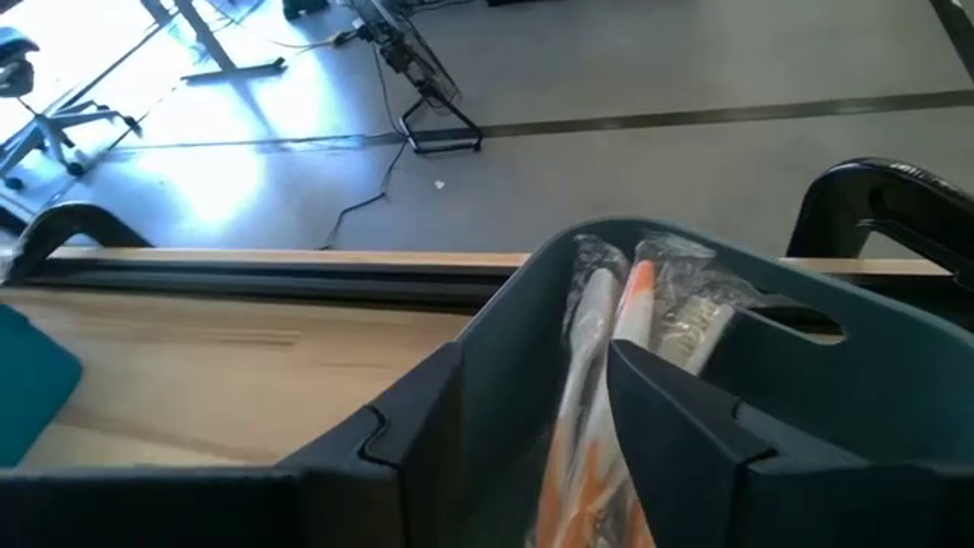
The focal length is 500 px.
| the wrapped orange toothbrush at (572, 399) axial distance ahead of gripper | 41 mm |
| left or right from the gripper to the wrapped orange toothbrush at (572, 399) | right |
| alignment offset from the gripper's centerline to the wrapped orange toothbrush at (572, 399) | right by 14 mm; down by 40 mm |
